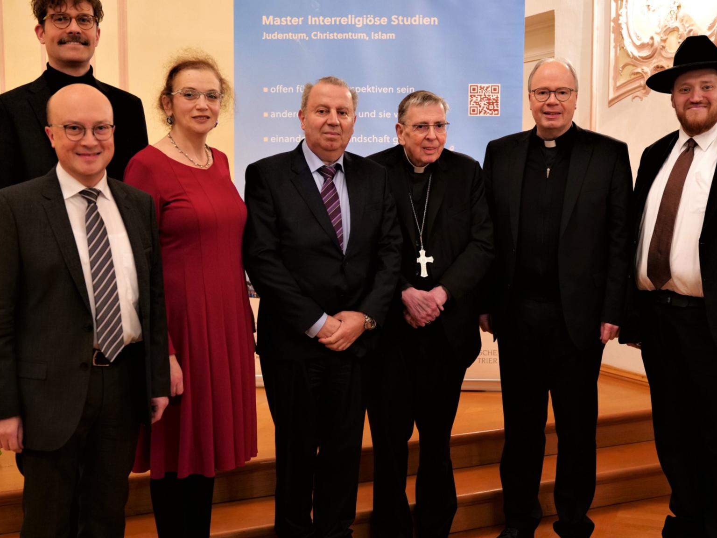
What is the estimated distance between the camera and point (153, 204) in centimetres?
207

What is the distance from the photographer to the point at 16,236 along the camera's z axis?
1.79 metres

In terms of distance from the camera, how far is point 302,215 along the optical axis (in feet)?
8.04

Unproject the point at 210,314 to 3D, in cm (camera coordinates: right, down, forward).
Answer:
(-46, 14, 227)

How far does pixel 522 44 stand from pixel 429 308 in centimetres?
218

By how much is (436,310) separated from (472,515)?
46.0 inches

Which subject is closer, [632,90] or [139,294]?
[139,294]

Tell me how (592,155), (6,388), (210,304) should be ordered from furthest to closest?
(592,155)
(210,304)
(6,388)

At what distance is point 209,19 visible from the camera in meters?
4.52

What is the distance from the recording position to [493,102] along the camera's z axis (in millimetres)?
4126

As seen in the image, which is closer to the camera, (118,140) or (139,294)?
(139,294)

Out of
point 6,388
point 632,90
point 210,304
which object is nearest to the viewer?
point 6,388

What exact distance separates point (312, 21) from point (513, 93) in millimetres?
1214

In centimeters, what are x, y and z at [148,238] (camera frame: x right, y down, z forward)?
(-58, -9, 203)

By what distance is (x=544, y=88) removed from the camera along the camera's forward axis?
270 centimetres

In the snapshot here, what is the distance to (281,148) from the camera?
417 cm

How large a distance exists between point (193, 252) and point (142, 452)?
65 centimetres

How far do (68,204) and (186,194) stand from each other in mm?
411

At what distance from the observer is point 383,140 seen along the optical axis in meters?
4.16

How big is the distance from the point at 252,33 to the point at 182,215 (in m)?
2.21

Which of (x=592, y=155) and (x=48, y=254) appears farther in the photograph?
(x=592, y=155)

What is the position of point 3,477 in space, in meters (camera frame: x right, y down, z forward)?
(-1.43, 0.84, 2.95)

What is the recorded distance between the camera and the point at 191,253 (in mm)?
2243
